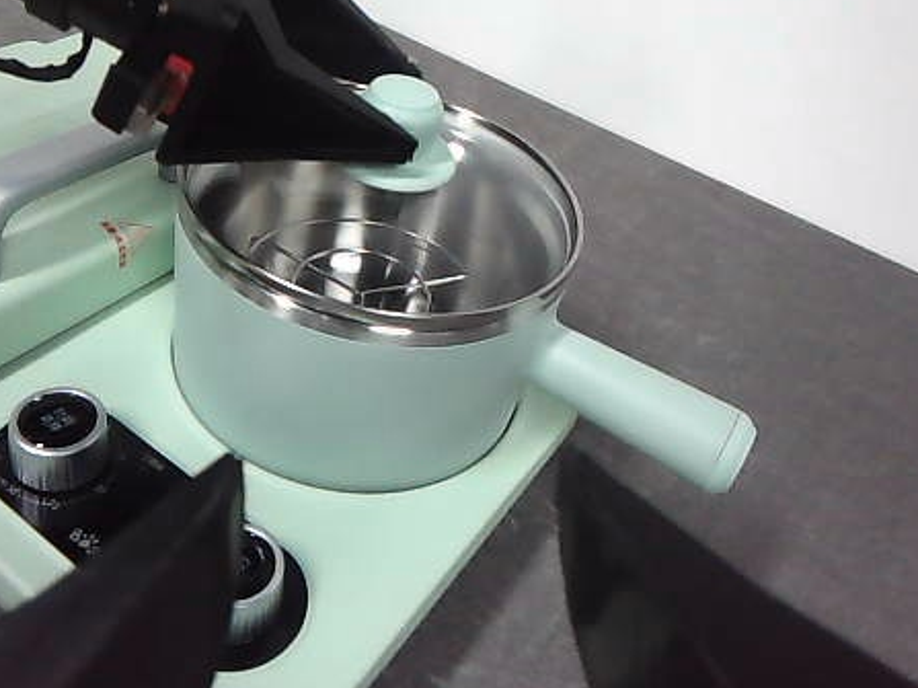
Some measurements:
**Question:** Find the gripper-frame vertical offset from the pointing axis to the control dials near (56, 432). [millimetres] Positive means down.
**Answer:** 104

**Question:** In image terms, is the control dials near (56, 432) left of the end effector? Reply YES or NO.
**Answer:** YES

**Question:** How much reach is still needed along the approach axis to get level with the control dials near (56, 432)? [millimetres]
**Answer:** 181

